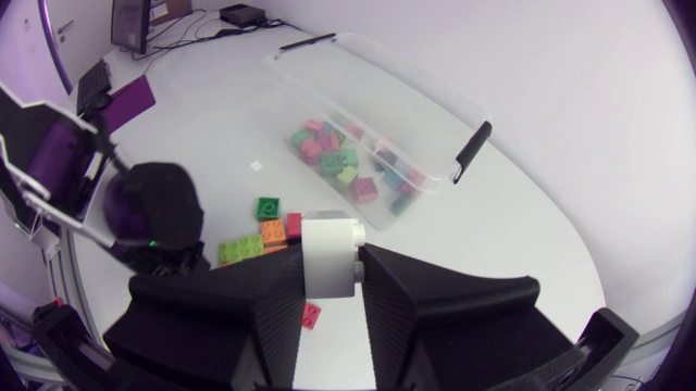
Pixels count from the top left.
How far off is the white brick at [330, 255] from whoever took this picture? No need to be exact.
9cm.
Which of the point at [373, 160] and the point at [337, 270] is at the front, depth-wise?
The point at [337, 270].
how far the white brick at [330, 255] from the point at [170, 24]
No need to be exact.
149cm.
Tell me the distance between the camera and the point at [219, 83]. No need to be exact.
55cm.
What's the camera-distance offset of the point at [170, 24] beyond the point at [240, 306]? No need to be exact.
85cm.
